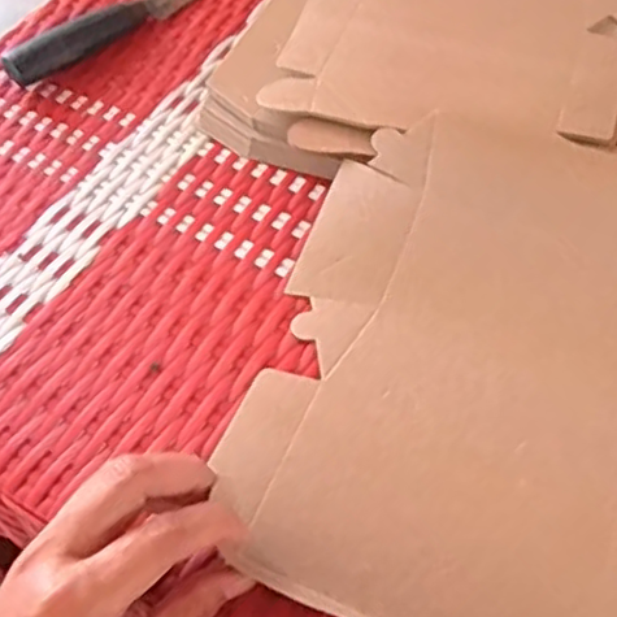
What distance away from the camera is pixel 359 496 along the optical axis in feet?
1.167

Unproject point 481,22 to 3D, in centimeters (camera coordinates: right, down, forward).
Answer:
(10.9, -18.1, 49.3)

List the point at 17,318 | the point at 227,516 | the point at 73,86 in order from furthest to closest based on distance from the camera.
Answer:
the point at 73,86 → the point at 17,318 → the point at 227,516

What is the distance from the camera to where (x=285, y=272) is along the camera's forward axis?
42.9cm

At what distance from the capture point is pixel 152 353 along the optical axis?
40.0 centimetres

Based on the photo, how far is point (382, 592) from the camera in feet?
1.088

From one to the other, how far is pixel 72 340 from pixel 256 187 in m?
0.139

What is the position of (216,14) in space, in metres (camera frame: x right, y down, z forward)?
(-0.067, -0.213, 0.562)

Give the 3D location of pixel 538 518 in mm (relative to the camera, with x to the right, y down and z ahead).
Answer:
(97, 88, 349)

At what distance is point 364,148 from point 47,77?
229 millimetres

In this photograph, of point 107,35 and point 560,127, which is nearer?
point 560,127

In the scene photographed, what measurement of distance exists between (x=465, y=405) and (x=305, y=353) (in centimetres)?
8.1

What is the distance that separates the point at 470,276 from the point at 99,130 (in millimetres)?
253

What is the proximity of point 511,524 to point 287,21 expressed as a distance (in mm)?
337

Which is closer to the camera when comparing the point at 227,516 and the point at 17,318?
the point at 227,516

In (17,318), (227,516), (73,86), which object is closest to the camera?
(227,516)

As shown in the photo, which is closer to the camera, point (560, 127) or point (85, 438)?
point (85, 438)

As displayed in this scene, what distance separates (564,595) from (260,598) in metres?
0.121

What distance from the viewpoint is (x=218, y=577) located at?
1.027 feet

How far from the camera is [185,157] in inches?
18.99

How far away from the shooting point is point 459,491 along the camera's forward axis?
356 millimetres

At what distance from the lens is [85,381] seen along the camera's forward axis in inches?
15.35

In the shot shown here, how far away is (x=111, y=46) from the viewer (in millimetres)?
538
